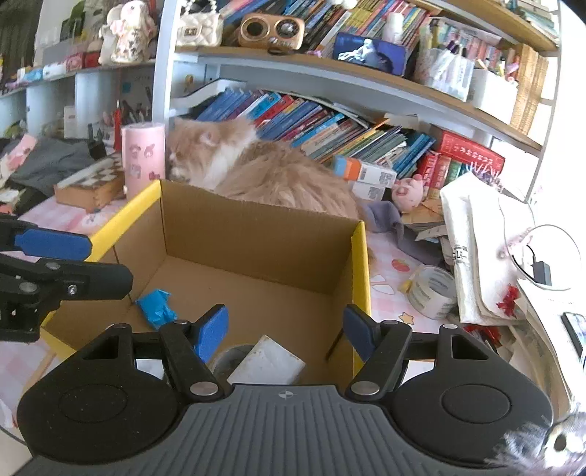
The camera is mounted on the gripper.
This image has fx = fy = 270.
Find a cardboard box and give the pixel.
(256,234)
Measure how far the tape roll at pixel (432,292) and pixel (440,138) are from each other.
433 millimetres
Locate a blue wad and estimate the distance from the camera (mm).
(156,308), 258 millimetres
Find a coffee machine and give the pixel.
Coffee machine not found
